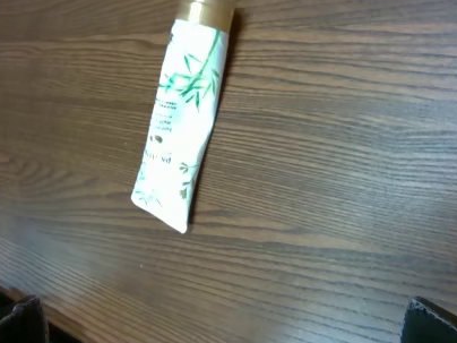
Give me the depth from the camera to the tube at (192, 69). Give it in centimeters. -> 31.1 centimetres.
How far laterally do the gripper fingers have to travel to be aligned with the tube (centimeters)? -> 2.7 centimetres left.
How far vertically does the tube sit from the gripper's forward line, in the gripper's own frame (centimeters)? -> 2.9 centimetres up.
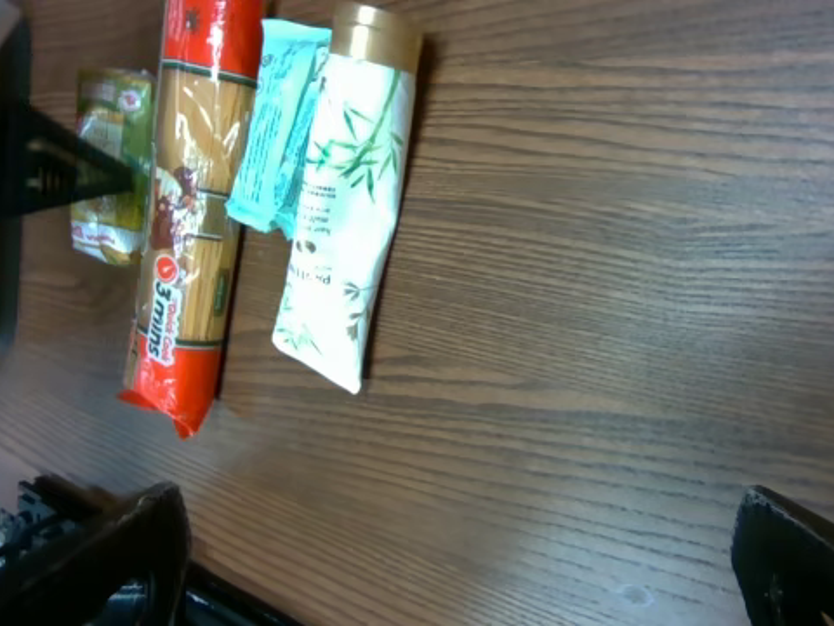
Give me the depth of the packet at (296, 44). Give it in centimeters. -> 34.3 centimetres.
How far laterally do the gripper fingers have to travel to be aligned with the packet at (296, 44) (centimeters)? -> 10.2 centimetres left.
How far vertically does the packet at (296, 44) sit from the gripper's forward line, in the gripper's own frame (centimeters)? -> 7.7 centimetres up.
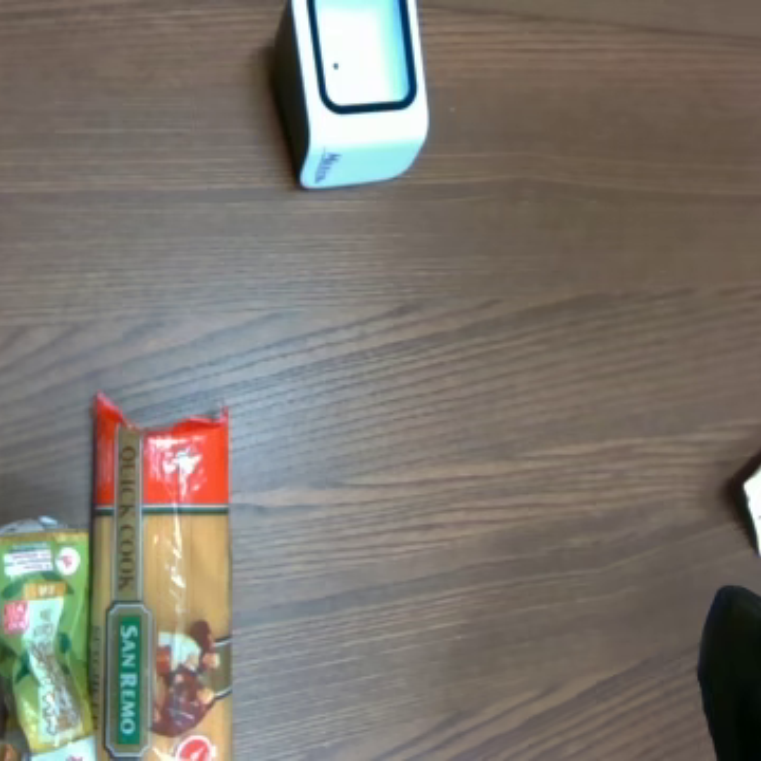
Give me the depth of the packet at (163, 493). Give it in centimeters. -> 38.7 centimetres.
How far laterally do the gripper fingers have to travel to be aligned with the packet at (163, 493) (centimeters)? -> 9.3 centimetres left.
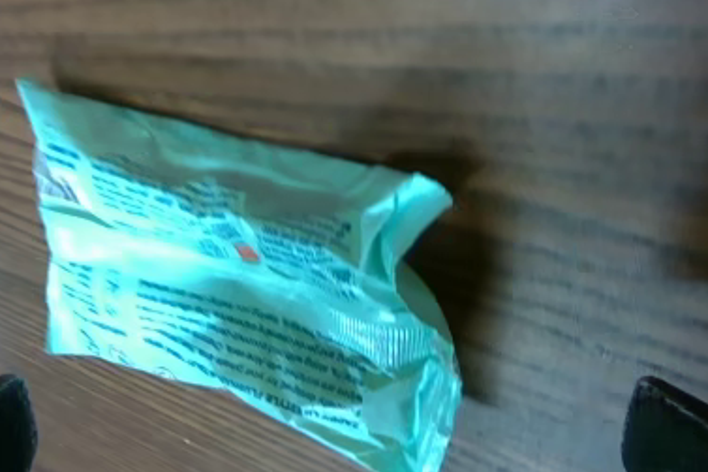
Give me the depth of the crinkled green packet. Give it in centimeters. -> 13.3 centimetres.
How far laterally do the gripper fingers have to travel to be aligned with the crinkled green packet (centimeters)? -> 2.0 centimetres left.
